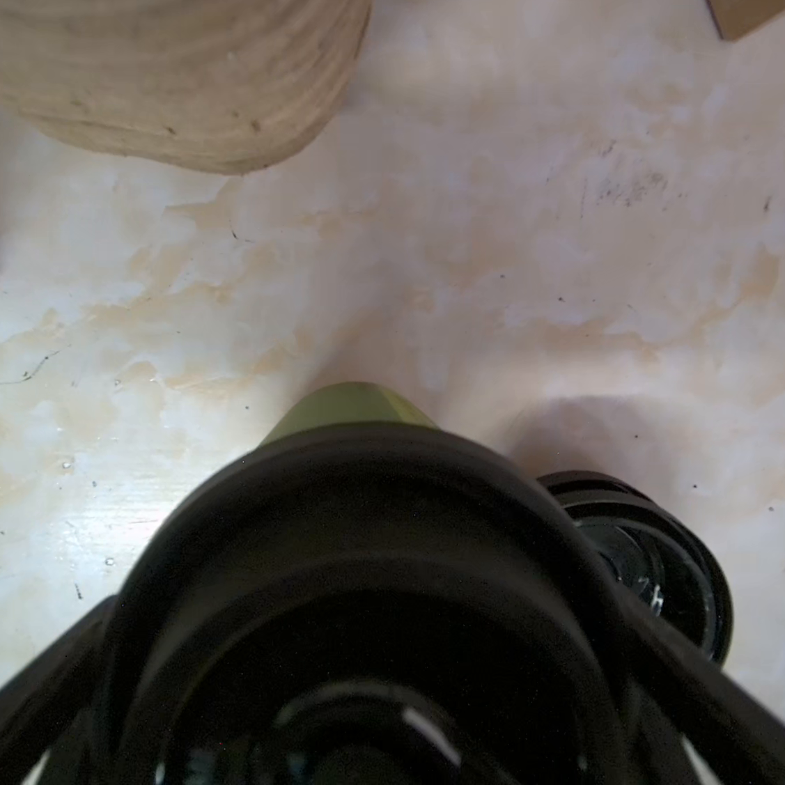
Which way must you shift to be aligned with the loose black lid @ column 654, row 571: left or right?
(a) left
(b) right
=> (b)
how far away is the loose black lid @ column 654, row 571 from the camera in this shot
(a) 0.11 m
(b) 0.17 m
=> (b)
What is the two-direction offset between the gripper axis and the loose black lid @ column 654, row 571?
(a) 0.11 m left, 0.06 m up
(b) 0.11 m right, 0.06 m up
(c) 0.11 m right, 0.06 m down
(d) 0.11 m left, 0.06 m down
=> (c)
